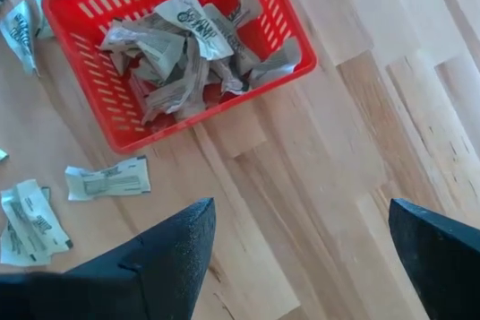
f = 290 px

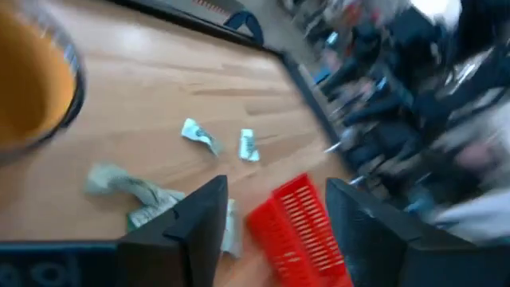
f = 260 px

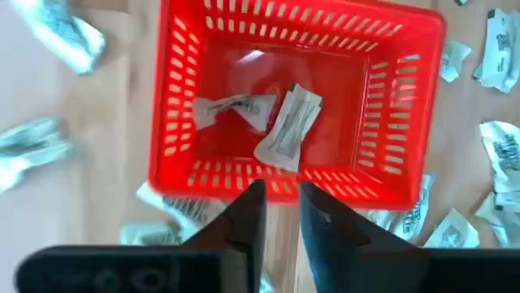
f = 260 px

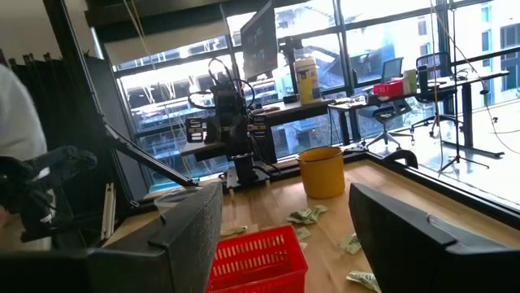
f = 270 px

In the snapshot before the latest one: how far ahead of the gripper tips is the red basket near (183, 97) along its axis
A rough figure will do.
2 in

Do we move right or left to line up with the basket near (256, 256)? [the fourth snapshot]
left

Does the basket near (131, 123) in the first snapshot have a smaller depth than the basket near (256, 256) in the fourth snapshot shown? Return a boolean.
true

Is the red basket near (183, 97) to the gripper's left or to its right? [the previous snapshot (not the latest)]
left

